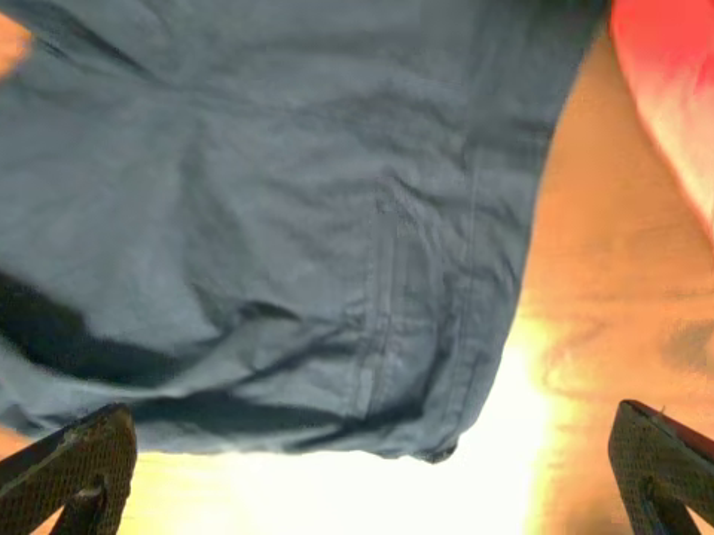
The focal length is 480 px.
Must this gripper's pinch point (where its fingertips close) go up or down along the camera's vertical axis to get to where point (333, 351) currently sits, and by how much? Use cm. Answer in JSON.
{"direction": "down", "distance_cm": 2.6}

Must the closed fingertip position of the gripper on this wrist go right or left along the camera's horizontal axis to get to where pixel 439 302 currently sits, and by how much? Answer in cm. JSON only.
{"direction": "right", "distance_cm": 5.5}

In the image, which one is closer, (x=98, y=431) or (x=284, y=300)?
(x=98, y=431)

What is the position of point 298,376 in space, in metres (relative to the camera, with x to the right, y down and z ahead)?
(-0.043, 0.080, 0.357)

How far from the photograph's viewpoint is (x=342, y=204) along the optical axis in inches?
13.07

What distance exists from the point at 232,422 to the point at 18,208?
9.25 inches

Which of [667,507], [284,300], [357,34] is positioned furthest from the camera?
[284,300]

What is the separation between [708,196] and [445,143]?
6.35 inches

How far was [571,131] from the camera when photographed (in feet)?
0.98

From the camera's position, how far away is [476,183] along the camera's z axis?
0.31 meters

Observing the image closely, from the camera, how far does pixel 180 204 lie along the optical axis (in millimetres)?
353

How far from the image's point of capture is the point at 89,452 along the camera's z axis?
8.3 cm

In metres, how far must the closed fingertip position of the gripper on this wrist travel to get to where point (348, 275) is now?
0.25

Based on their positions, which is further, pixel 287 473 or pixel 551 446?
pixel 287 473

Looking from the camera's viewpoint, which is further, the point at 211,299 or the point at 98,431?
the point at 211,299

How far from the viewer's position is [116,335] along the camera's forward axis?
379 mm

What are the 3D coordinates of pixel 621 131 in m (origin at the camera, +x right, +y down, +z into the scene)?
(0.164, -0.085, 0.293)

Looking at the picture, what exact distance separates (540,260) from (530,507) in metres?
0.18

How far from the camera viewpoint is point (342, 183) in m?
0.33

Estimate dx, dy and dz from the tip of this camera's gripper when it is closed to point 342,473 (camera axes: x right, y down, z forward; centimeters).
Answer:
(-1.3, 12.0, 26.8)

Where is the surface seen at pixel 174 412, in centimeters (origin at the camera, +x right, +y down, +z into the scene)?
(-14.1, 11.2, 37.5)

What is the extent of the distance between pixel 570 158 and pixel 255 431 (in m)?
0.29

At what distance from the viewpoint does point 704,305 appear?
0.30 metres

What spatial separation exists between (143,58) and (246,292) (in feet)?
0.59

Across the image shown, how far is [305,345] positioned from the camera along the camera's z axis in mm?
352

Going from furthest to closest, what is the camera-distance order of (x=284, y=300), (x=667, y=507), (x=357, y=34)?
(x=284, y=300) > (x=357, y=34) > (x=667, y=507)

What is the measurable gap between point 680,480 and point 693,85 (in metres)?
0.28
